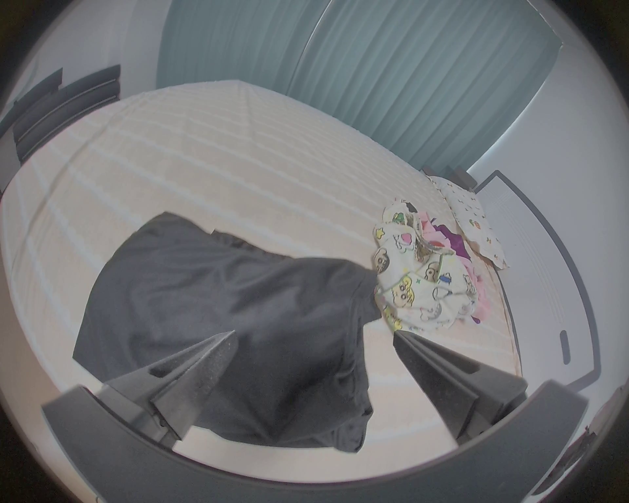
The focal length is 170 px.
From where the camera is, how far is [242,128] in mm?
375

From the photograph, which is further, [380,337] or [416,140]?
[416,140]

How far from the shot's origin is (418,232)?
0.985 ft

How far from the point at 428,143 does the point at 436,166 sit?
0.253 m

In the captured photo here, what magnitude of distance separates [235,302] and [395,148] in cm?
162.6

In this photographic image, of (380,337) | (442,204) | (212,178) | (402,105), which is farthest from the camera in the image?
(402,105)

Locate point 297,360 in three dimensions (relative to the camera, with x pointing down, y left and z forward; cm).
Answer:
(10.9, 1.6, 15.3)

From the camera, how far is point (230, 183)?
0.840ft

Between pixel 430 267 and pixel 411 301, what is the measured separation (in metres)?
0.074

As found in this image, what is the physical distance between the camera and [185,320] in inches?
4.90

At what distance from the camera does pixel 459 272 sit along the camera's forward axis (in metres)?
0.212

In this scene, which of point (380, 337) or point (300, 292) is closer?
point (300, 292)

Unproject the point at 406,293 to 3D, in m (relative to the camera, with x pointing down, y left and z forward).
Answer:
(0.058, -0.129, 0.213)

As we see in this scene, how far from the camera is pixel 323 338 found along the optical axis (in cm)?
17.4

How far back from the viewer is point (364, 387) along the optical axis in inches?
6.57

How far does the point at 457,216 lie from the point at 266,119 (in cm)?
96.0

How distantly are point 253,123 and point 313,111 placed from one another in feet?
1.999

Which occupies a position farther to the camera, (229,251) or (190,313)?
(229,251)

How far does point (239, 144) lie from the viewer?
0.328 m

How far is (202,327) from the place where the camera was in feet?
0.420

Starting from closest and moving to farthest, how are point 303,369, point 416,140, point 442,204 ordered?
point 303,369 < point 442,204 < point 416,140

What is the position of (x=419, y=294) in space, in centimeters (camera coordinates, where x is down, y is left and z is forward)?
(6.0, -14.8, 20.9)

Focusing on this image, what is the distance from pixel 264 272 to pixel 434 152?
174.7 centimetres
